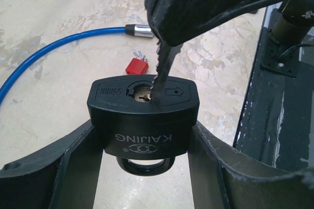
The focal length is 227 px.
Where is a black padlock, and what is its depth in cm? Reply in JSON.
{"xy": [142, 114], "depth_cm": 10.6}
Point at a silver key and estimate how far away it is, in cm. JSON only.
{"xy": [163, 68], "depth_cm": 9.6}
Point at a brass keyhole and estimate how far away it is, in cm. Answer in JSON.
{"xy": [142, 94], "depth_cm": 11.7}
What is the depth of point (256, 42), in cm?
50.0
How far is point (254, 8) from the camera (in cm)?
7.4
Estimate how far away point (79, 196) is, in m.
0.096
